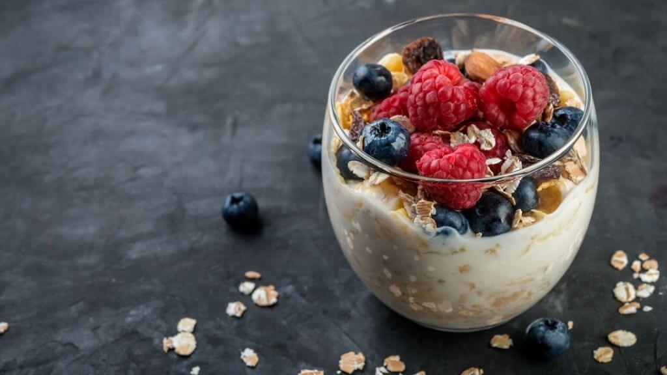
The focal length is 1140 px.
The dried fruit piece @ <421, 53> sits 15.7 inches from the camera.
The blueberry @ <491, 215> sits 13.8 inches from the camera.
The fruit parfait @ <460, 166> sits 13.6 inches from the camera.
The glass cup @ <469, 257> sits 14.2 inches from the camera.
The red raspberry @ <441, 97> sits 14.1 inches from the camera.
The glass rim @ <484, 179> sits 13.4 inches from the camera.
